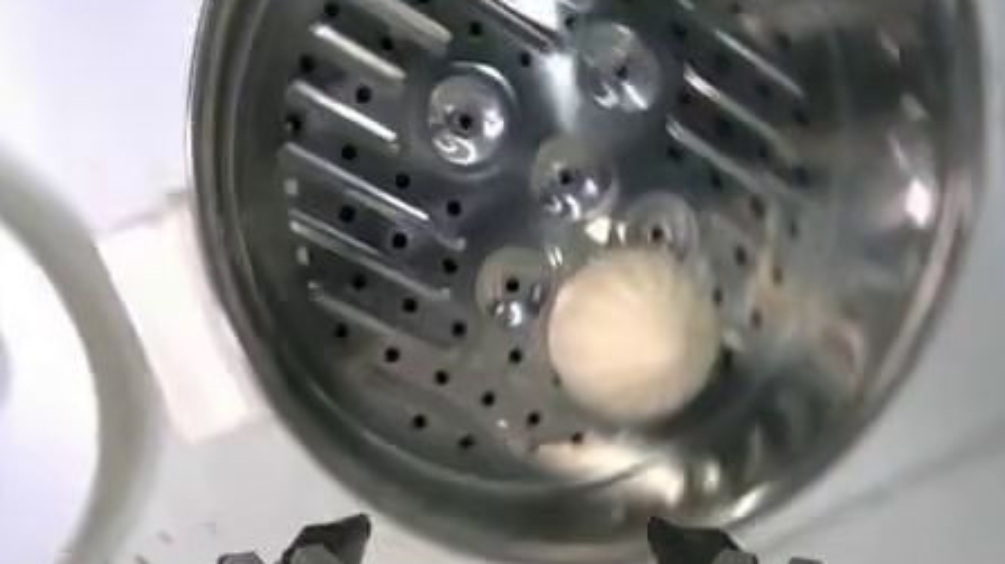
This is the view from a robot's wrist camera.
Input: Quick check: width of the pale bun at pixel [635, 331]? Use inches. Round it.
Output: About 3 inches, judging by the image.
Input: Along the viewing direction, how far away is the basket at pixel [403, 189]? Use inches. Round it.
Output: It's roughly 12 inches from the lens.
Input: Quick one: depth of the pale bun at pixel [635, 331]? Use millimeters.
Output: 305 millimeters or so.
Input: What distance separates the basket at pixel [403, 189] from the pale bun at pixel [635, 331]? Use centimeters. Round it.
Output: Just about 11 centimeters.
